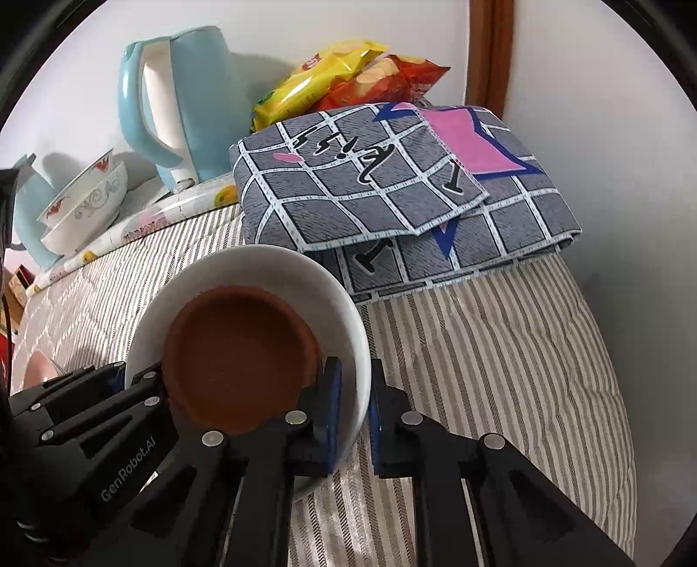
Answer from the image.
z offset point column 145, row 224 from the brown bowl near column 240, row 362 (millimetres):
113
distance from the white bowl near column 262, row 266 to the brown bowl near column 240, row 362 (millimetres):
50
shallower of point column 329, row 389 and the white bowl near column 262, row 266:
point column 329, row 389
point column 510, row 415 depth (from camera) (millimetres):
131
